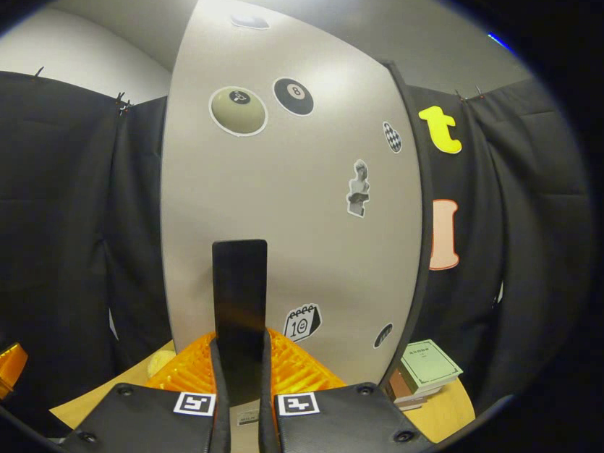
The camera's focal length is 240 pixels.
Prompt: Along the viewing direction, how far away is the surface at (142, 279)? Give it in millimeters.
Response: ~651 millimeters.

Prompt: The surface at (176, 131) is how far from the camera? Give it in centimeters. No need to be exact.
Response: ~12 centimeters.

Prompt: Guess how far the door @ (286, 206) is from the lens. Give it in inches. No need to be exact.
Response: ~7 inches.

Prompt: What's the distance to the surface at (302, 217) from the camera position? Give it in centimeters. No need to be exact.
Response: ~19 centimeters.

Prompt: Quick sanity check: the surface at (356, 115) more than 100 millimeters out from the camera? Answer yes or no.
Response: Yes.

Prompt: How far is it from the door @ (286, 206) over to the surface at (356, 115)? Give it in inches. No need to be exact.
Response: ~6 inches.

